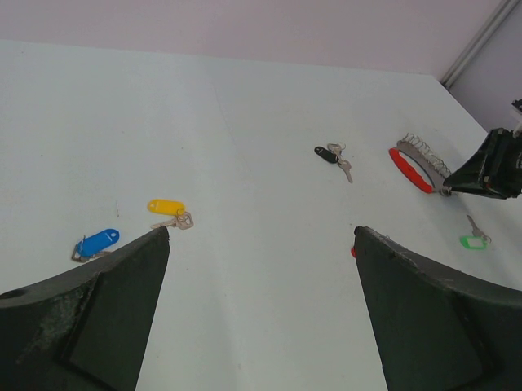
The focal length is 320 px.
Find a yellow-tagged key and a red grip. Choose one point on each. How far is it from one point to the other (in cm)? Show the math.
Yellow-tagged key: pixel (164, 207), depth ≈ 42.4 cm
Red grip: pixel (404, 167), depth ≈ 61.1 cm
Difference across the image ≈ 41.1 cm
Depth difference = 61.1 − 42.4 = 18.7 cm
Straight-line distance = √(difference across the image² + depth difference²) = √(41.1² + 18.7²) = 45.2 cm
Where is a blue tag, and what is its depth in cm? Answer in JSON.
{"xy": [99, 242], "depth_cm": 37.2}
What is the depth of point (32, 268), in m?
0.34
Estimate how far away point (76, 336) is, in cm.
7.7
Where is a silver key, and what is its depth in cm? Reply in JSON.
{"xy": [343, 163], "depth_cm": 57.5}
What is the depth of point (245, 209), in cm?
46.0
